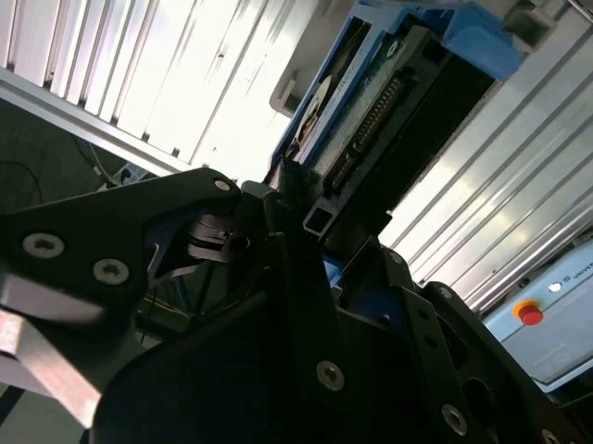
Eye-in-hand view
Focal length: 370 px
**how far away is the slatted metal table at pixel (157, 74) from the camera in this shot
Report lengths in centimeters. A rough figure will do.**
41 cm

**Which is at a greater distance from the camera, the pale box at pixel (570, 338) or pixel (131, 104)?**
the pale box at pixel (570, 338)

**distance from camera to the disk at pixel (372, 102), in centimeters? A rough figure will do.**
12 cm

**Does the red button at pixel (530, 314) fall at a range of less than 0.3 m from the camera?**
no

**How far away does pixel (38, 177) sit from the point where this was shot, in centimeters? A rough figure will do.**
139 cm

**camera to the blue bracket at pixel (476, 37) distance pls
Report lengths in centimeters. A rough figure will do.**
9 cm

